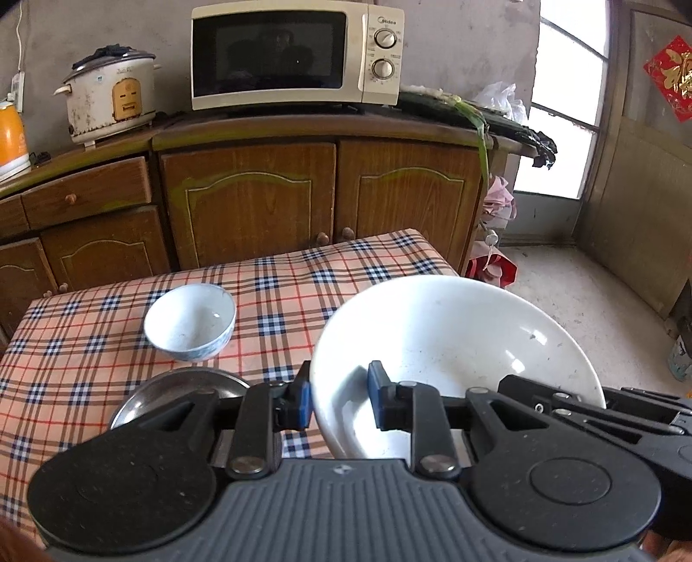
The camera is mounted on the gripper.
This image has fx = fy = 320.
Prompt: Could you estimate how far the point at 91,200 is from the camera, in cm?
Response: About 51.5 cm.

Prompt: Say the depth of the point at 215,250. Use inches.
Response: It's about 27.3 in away.

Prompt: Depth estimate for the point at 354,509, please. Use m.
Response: Around 0.049 m.

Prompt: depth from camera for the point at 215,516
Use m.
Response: Its depth is about 0.044 m.

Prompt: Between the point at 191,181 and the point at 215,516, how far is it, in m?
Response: Best guess: 0.674 m.

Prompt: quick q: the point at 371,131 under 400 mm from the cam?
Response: No.

